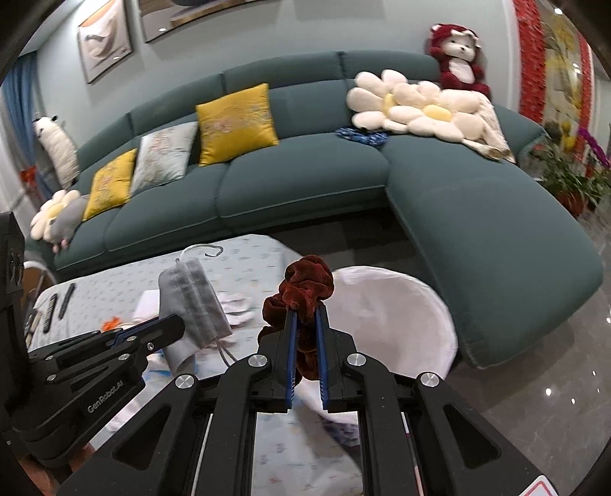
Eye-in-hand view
- the dark red velvet scrunchie at (302, 294) camera distance: 12 cm
- farther one between the teal sofa at (306, 176) and the surface at (306, 421): The teal sofa at (306, 176)
- estimated depth of the white-lined bin at (393, 317): 42 cm
- the surface at (444, 169) compared to the surface at (164, 164), nearer: The surface at (444, 169)
